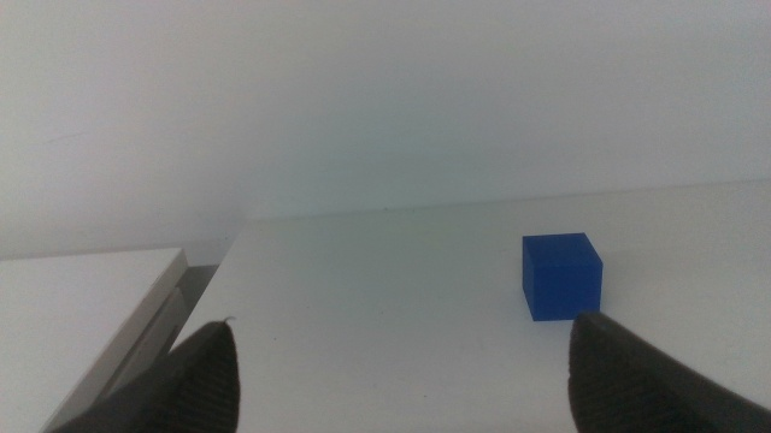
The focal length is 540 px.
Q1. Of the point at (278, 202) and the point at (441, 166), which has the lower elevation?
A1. The point at (278, 202).

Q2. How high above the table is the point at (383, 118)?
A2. 11.1 centimetres.

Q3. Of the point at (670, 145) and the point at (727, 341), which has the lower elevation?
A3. The point at (727, 341).

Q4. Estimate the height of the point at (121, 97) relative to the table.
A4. 16.0 centimetres.

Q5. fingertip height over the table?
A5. 18.4 centimetres.

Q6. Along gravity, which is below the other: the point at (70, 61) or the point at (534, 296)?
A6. The point at (534, 296).

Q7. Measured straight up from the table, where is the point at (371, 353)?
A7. 0.0 centimetres.

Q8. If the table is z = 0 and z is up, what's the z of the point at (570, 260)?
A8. 5.3 centimetres.

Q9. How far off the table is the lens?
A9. 26.3 centimetres.

